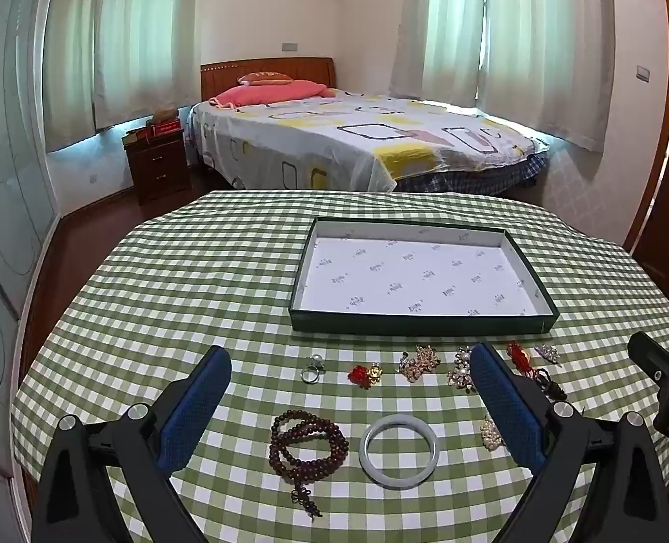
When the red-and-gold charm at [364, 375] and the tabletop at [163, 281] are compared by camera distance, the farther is the tabletop.
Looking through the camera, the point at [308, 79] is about 2.42 m away.
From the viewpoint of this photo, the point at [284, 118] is 1.12 m away.
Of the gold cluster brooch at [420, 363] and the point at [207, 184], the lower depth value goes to the gold cluster brooch at [420, 363].
